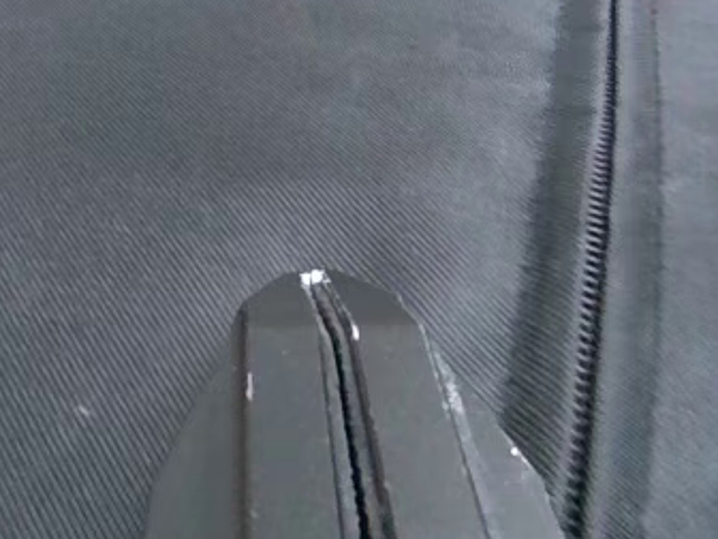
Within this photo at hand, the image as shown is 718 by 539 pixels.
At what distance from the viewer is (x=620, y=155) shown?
0.453 feet

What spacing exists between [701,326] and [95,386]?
79 mm

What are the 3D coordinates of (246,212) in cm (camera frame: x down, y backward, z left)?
(-0.8, -12.2, 1.7)

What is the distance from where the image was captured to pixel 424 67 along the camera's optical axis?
15.2cm

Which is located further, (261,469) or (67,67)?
(67,67)

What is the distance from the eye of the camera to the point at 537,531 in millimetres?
66

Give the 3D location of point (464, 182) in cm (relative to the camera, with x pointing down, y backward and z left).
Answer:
(-1.3, -12.9, -1.5)

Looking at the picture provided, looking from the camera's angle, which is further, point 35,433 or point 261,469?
point 35,433

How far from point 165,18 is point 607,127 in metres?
0.085

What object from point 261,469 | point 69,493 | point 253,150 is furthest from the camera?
point 253,150

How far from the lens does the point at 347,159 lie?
131mm

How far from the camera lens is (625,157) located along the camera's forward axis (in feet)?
0.453

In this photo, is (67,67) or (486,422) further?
(67,67)

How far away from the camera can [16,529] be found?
0.086 m

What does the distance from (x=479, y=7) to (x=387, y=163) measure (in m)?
0.058

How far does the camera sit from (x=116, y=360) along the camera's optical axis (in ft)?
0.338

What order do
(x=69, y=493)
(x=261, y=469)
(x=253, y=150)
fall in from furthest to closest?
(x=253, y=150) → (x=69, y=493) → (x=261, y=469)

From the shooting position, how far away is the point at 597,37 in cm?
16.4

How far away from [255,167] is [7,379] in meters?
0.050

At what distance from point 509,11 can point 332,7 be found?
36 mm

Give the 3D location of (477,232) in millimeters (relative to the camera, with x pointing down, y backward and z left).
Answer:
(-5, -122, -16)

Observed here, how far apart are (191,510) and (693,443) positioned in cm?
6.5

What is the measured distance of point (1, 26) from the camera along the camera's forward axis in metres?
0.159
